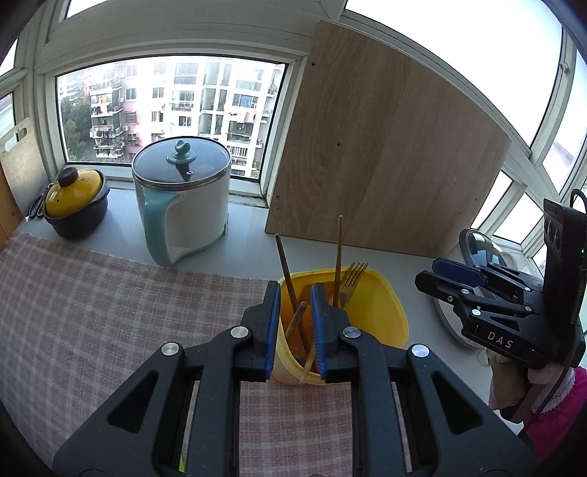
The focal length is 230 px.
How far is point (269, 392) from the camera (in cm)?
24.6
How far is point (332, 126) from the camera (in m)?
0.34
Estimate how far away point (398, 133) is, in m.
0.35
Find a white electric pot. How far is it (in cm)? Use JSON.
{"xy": [182, 176], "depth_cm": 28.2}
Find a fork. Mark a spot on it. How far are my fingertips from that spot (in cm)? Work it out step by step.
Where the fingertips would meet: pixel (293, 290), depth ≈ 13.1 cm
Fork: pixel (353, 274), depth ≈ 25.9 cm
Forward = object depth − fingertip depth = 25.9 − 13.1 = 12.8 cm
Right of the fingertips ≈ 7.1 cm
Down from the fingertips ≈ 1.6 cm
Total distance = √(forward² + right² + down²) = √(12.8² + 7.1² + 1.6²) = 14.7 cm
